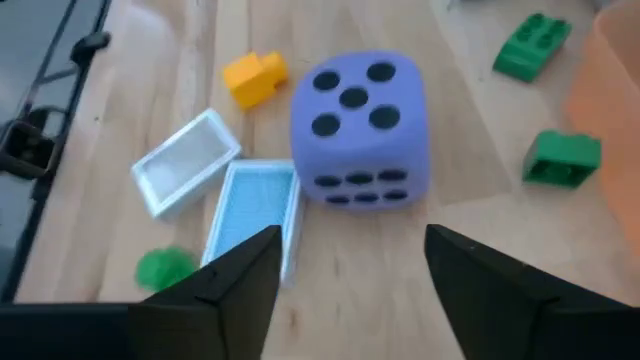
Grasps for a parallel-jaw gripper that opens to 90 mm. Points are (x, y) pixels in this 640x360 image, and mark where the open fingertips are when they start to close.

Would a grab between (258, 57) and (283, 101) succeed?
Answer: Yes

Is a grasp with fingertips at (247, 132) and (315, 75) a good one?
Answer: No

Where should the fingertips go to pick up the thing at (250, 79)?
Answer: [[229, 112], [295, 60]]

